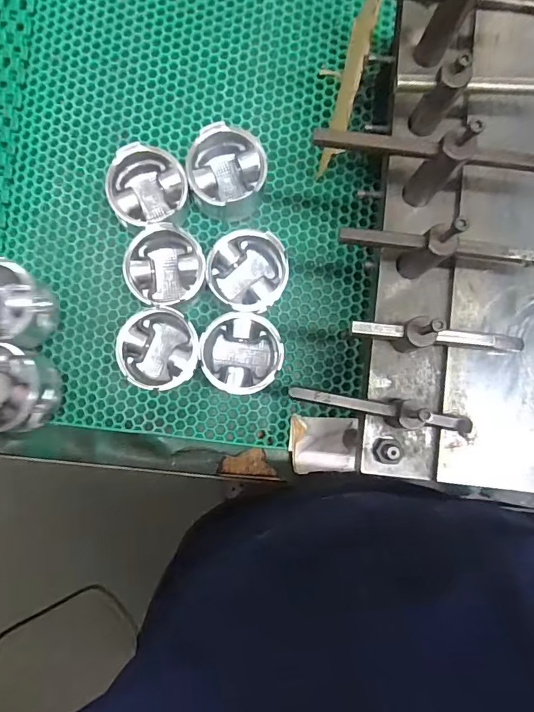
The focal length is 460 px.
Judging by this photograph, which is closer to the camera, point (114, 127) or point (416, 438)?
point (416, 438)

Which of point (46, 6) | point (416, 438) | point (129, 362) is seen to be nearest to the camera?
point (416, 438)

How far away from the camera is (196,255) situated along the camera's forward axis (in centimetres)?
44.6

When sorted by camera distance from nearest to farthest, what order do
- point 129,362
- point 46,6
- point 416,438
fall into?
point 416,438 → point 129,362 → point 46,6

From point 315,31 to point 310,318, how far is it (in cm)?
32.3

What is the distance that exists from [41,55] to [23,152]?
0.367 feet

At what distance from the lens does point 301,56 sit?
20.60 inches

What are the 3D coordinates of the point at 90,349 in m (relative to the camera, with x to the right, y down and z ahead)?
(-0.188, -0.006, 0.473)

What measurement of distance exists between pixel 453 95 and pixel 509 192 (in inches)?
3.50

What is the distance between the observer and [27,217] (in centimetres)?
48.0

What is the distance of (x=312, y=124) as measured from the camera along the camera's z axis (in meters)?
0.517

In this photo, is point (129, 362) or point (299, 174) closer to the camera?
point (129, 362)

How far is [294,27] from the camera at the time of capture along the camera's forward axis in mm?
527

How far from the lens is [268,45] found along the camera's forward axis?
52.0cm

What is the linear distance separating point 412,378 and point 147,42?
462 mm

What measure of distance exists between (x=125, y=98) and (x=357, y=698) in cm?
55.8

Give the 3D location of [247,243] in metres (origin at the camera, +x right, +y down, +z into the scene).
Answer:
(-0.022, -0.115, 0.478)

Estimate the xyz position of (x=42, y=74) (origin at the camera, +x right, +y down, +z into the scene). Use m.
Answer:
(-0.248, -0.309, 0.495)

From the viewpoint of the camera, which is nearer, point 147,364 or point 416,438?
point 416,438

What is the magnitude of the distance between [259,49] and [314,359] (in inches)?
13.71

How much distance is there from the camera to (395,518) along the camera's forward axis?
0.293 metres

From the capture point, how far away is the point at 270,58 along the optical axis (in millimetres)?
520

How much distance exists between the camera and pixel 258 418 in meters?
0.476
